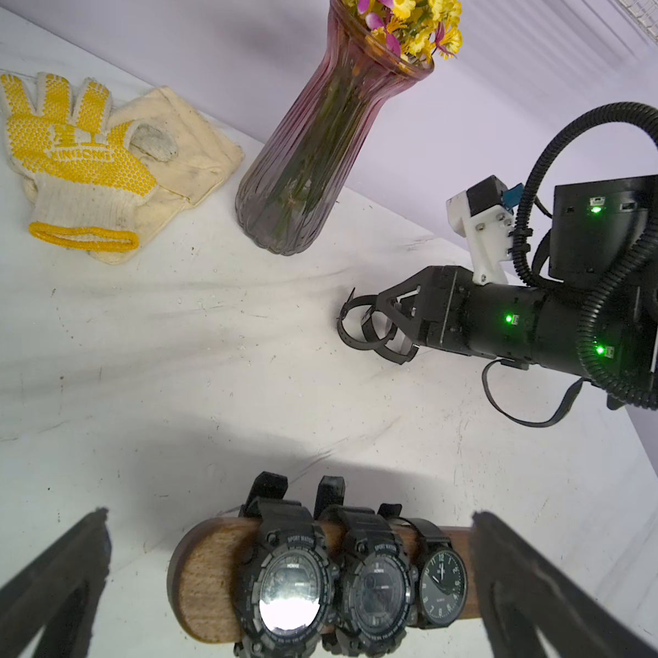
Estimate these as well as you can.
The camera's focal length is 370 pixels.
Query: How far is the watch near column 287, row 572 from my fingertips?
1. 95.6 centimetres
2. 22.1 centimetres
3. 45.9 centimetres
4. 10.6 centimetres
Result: 4
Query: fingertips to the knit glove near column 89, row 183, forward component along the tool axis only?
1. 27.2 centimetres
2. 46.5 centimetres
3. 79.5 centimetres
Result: 1
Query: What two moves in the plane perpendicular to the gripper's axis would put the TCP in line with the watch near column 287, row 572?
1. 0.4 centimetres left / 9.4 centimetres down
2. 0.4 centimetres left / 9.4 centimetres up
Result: 1
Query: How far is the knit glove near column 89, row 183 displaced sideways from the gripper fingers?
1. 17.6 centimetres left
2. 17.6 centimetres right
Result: 1
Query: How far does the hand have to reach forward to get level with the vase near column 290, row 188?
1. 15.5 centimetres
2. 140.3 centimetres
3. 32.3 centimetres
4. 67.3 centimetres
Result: 3
